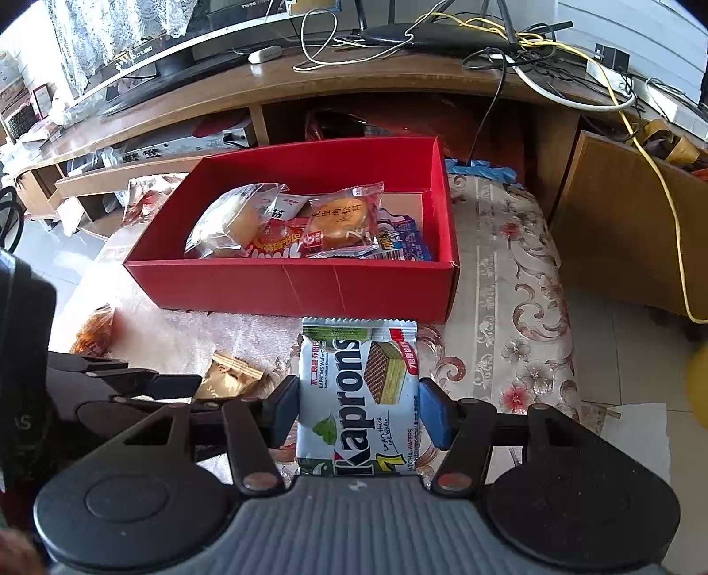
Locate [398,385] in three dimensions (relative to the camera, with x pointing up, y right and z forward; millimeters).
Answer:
(-33, 18, 137)

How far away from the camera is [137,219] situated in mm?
403

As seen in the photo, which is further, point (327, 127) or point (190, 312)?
point (327, 127)

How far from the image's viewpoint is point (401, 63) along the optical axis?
0.314m

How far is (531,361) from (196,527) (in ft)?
0.804

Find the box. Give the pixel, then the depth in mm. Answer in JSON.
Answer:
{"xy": [292, 283], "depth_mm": 233}

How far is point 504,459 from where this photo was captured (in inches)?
7.44

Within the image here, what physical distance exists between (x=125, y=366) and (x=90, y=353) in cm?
12.7

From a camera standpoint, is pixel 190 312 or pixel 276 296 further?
pixel 190 312

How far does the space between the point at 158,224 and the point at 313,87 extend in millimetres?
224

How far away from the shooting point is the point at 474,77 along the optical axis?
0.274 metres

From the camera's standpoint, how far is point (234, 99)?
322 millimetres

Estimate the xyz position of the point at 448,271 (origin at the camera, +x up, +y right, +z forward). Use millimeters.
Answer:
(23, 58, 202)

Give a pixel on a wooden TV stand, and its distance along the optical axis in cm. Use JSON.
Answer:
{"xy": [398, 89], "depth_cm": 31.1}

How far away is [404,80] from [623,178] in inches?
10.67

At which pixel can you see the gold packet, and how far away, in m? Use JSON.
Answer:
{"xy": [230, 376], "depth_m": 0.237}

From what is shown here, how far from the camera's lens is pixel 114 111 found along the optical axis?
0.497m

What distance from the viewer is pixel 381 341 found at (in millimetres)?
147

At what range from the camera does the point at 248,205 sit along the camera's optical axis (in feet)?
0.872

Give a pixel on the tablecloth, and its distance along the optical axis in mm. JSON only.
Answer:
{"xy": [509, 274], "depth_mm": 273}

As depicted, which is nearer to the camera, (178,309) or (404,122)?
(178,309)
